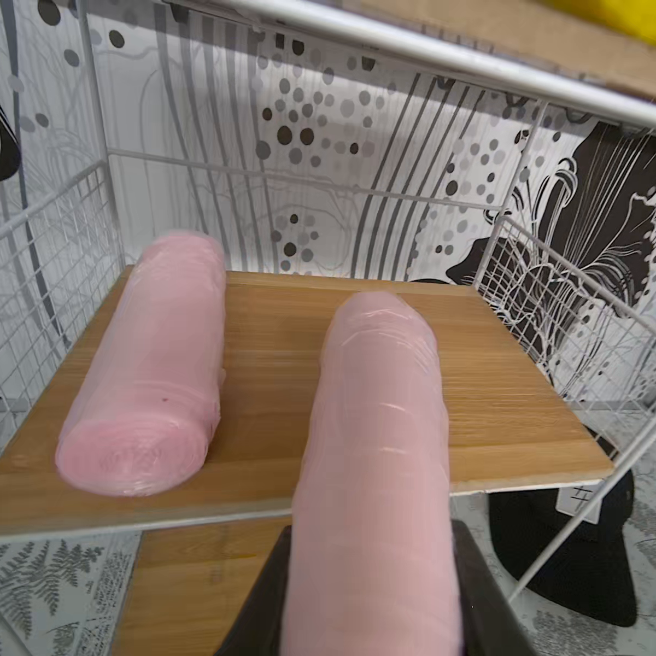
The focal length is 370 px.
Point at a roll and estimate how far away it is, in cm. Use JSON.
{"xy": [140, 422], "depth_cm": 13.0}
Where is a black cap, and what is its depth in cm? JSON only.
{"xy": [585, 577], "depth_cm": 39.4}
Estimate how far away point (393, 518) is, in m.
0.07
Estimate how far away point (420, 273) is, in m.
0.48
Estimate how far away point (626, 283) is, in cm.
55.6
